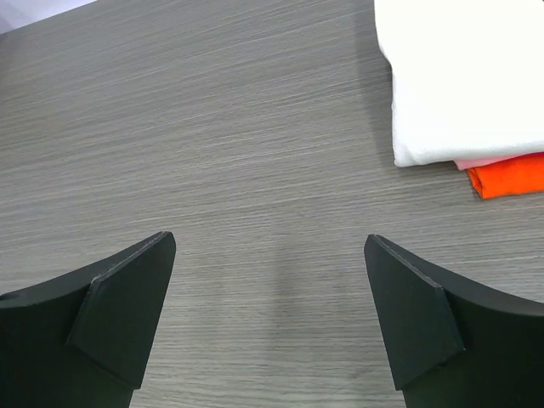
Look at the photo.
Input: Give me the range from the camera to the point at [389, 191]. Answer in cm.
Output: 27.2
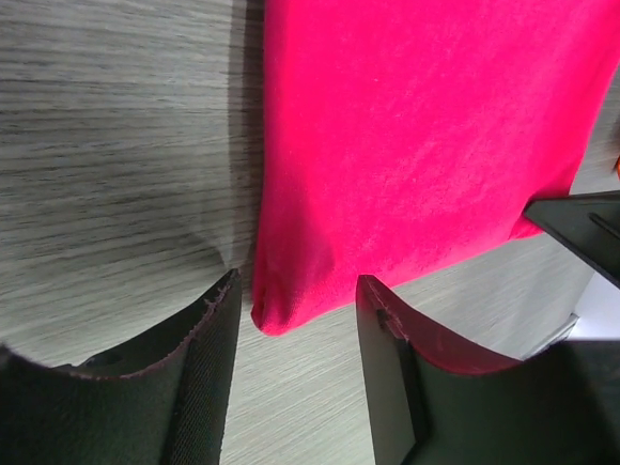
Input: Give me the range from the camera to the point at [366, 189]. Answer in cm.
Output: 16.6
